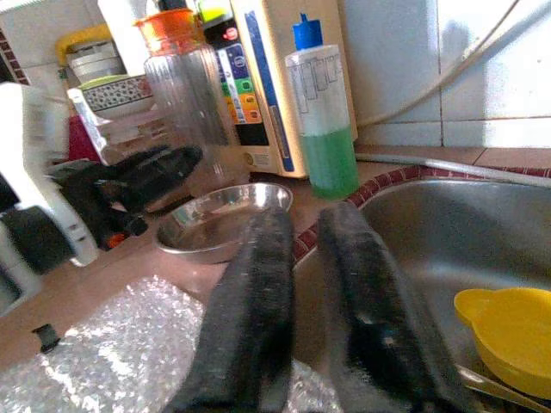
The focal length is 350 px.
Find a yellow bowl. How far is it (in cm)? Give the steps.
Position in the image: (507, 331)
Opposite edges: (502, 289), (502, 381)
Size in the image = 381 - 289 = 92 px
Physical size ≈ 8.8 cm
Depth = focal length * physical size / size in the image = 350 * 8.8 / 92 = 33.5 cm
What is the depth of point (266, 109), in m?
0.433
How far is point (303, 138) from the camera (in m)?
0.401
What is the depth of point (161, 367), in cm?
22.3
